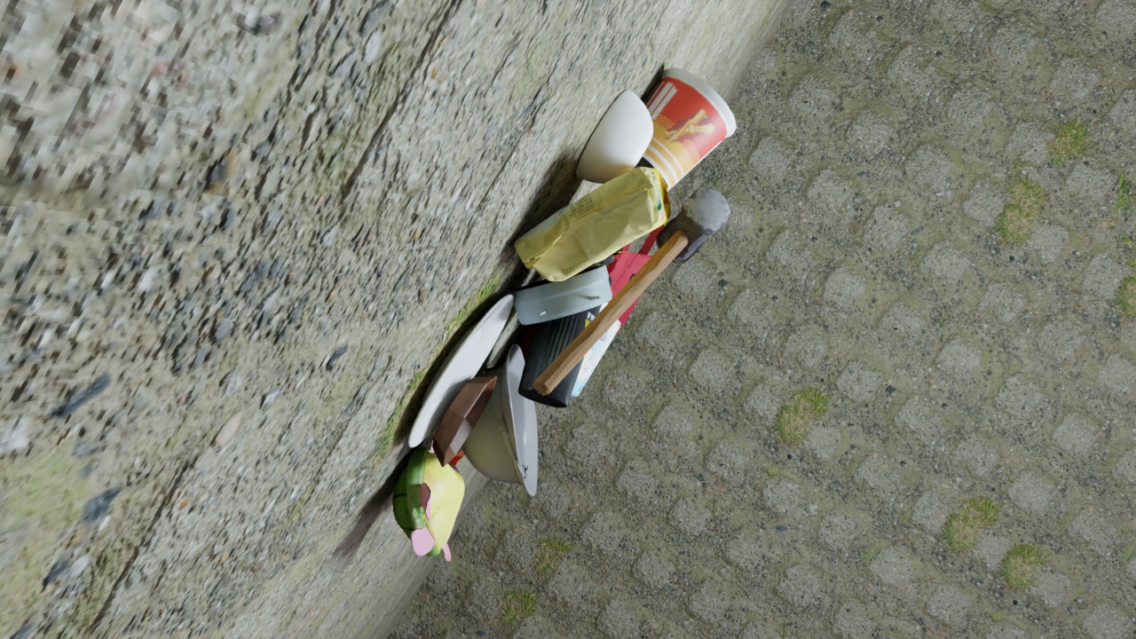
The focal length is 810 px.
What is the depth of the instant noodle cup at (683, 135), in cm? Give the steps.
Edges: (643, 159), (718, 93)
Real span across the line of sight ≈ 13.3 cm
Span in pixels = √((718 - 643)² + (159 - 93)²) = 100 px
Distance from the camera = focal length × real span / span in pixels = 810 × 13.3 / 100 = 107.7 cm
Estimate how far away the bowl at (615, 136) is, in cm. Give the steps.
Edges: (637, 95), (585, 180)
Real span across the line of sight ≈ 11.5 cm
Span in pixels = √((637 - 585)² + (180 - 95)²) = 100 px
Distance from the camera = focal length × real span / span in pixels = 810 × 11.5 / 100 = 93.2 cm
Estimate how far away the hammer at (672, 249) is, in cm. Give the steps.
Edges: (722, 195), (533, 385)
Real span across the line of sight ≈ 30.6 cm
Span in pixels = √((722 - 533)² + (385 - 195)²) = 268 px
Distance from the camera = focal length × real span / span in pixels = 810 × 30.6 / 268 = 92.5 cm
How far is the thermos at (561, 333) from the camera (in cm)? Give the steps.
Edges: (611, 257), (522, 396)
Real span across the line of sight ≈ 22.8 cm
Span in pixels = √((611 - 522)² + (396 - 257)²) = 165 px
Distance from the camera = focal length × real span / span in pixels = 810 × 22.8 / 165 = 111.9 cm
